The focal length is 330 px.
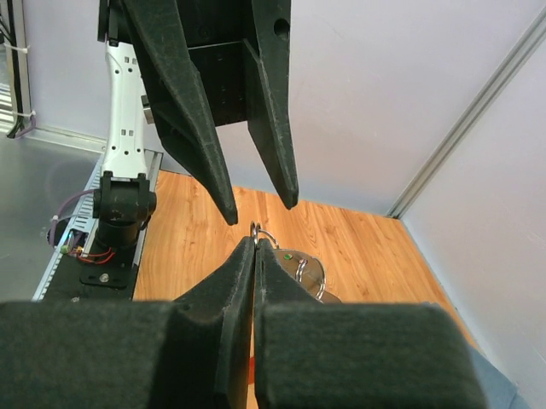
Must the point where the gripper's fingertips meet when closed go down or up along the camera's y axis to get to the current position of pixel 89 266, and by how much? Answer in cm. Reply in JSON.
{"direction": "down", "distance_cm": 8.3}

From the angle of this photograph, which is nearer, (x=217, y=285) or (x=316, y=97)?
(x=217, y=285)

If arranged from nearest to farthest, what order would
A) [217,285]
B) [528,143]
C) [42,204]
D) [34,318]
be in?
[34,318], [217,285], [42,204], [528,143]

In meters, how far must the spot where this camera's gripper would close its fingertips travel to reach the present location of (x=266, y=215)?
0.651

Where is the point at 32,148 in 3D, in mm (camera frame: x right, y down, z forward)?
(-498, -112, 688)

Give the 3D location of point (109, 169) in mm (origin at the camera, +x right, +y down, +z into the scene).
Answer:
(-231, -48, 475)

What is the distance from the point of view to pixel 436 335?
0.032 meters

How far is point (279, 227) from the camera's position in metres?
0.784

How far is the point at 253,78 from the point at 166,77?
44 mm

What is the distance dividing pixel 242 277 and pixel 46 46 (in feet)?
2.536

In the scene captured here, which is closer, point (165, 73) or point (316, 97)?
point (165, 73)

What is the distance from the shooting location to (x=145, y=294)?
1.738 ft

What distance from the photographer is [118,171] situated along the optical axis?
480mm

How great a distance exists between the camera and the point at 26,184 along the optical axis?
2.007 ft

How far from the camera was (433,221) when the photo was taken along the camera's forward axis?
920 mm

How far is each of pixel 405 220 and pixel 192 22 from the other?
98.9 cm

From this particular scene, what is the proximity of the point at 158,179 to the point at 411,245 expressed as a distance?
2.276 feet

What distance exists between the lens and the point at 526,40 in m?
0.754

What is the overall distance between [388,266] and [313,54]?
528 millimetres

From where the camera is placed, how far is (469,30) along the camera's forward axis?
0.735 meters

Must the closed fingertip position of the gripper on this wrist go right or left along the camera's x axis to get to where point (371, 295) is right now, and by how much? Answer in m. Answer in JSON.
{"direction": "right", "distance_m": 0.226}

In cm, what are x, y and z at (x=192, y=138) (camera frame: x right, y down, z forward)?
(-3.6, -2.9, 15.2)

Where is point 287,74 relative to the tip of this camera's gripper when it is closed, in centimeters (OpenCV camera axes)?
(1.4, -8.0, 0.6)

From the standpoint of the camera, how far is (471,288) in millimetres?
776

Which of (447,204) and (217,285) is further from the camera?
(447,204)

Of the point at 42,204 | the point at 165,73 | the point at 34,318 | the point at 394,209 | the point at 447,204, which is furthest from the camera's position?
the point at 394,209

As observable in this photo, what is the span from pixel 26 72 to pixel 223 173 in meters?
0.736
